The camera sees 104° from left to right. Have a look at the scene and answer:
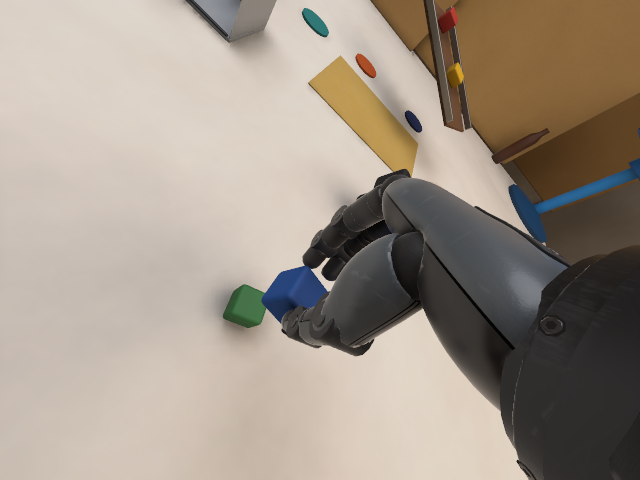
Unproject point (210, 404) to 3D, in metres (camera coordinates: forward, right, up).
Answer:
(0.231, -0.102, -0.153)

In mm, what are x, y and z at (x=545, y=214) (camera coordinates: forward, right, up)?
(2744, 2482, 281)

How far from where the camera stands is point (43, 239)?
20.7 cm

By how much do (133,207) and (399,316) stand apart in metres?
0.281

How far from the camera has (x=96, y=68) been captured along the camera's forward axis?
0.934ft

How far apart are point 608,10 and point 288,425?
169.4 cm

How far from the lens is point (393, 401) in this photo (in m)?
0.356

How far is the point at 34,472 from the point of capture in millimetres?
163

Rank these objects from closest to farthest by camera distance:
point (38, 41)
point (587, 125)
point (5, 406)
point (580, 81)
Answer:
point (5, 406) → point (38, 41) → point (580, 81) → point (587, 125)

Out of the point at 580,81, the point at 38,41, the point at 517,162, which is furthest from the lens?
the point at 517,162

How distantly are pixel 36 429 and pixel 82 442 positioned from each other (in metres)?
0.029

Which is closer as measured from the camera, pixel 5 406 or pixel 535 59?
pixel 5 406

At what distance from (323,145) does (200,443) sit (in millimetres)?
465

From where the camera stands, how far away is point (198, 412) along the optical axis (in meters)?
0.224

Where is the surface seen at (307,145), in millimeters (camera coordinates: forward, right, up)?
(458, -23, 174)

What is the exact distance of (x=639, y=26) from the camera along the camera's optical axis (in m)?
0.946

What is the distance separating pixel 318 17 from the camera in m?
0.684

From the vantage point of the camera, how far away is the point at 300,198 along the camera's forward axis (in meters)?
0.397

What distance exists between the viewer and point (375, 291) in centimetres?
8.7

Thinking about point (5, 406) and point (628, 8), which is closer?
point (5, 406)

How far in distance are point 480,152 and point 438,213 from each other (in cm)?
145.4

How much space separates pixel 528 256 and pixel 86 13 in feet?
1.632
